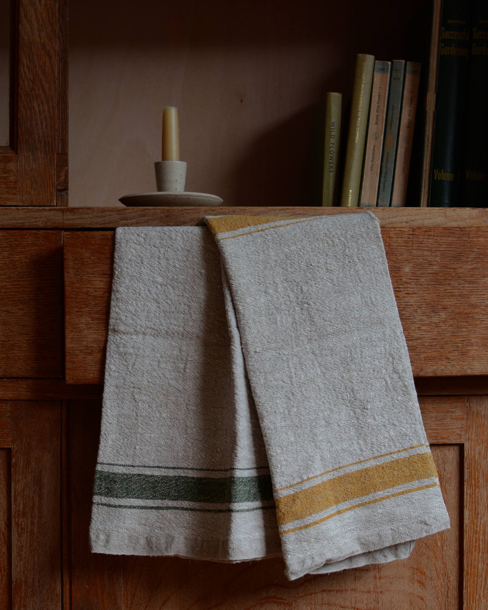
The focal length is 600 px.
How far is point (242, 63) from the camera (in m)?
0.993
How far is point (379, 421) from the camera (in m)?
0.659
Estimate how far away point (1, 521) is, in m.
0.731
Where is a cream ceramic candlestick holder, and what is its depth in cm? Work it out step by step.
Location: (170, 189)
Endpoints: (120, 198), (221, 200)
Size in the image = √((221 − 120)² + (200 − 198)²) = 101 px
Physical size ≈ 12.8 cm
Distance from the camera = focal length × physical size / size in the image = 600 × 12.8 / 101 = 76.0 cm
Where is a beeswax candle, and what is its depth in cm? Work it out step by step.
Location: (170, 135)
Endpoints: (170, 106), (170, 160)
Size in the image = 160 − 106 = 54 px
Physical size ≈ 7.3 cm
Distance from the camera = focal length × physical size / size in the image = 600 × 7.3 / 54 = 81.1 cm
